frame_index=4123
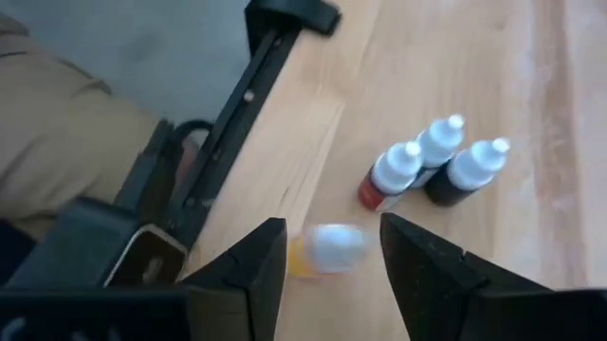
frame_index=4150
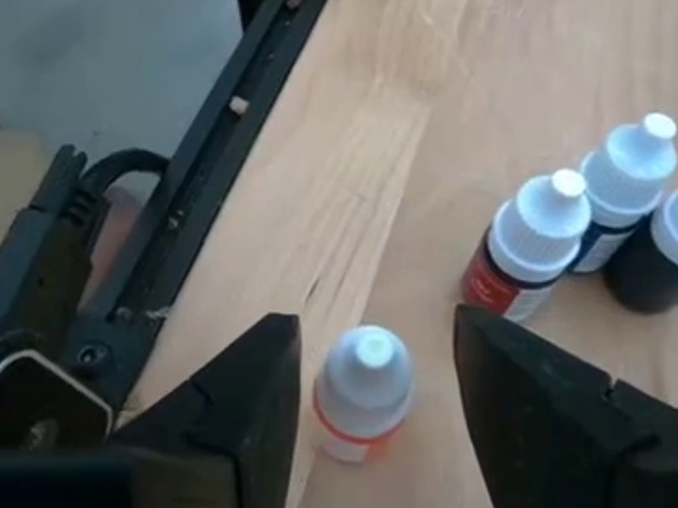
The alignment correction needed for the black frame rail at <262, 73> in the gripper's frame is 0.029 m to the left and 0.033 m up.
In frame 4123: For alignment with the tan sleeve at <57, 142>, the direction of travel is left.
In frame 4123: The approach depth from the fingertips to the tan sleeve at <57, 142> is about 0.262 m.
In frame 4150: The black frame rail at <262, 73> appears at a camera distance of 0.187 m.
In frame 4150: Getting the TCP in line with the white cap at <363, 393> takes 0.004 m to the left and 0.004 m down.
